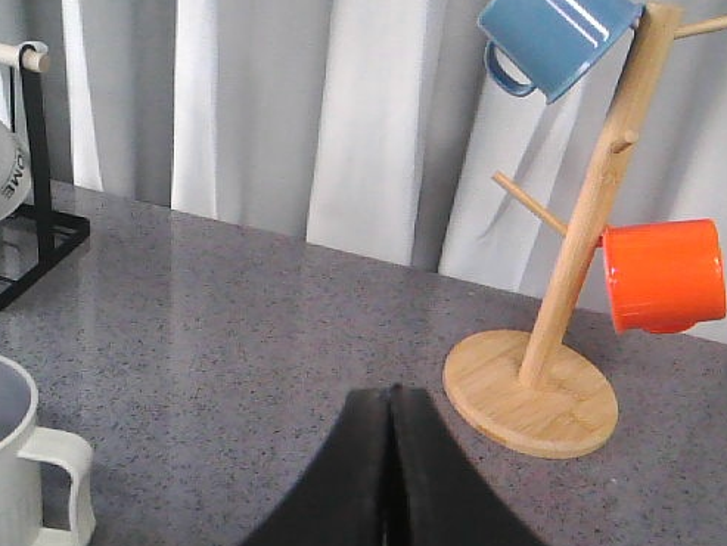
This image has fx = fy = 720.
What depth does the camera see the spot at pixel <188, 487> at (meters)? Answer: approximately 0.436 meters
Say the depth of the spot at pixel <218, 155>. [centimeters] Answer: approximately 68.0 centimeters
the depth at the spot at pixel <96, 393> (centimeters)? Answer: approximately 49.1 centimeters
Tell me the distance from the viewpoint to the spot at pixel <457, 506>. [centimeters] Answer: approximately 7.9 centimeters
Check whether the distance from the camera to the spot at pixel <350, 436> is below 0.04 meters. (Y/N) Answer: N
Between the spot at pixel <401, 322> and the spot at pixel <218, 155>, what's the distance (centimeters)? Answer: approximately 23.5 centimeters
